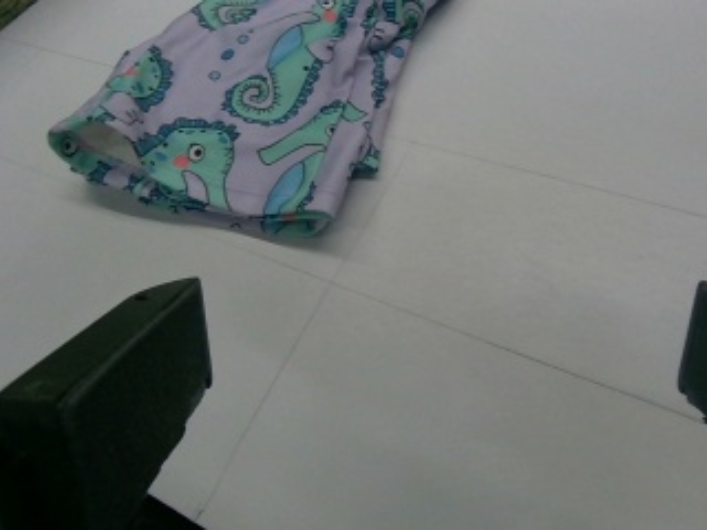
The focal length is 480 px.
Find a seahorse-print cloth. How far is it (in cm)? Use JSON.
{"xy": [230, 126], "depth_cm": 25.1}
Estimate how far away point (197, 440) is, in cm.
19.3
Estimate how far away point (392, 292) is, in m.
0.22
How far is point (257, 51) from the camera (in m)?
0.28
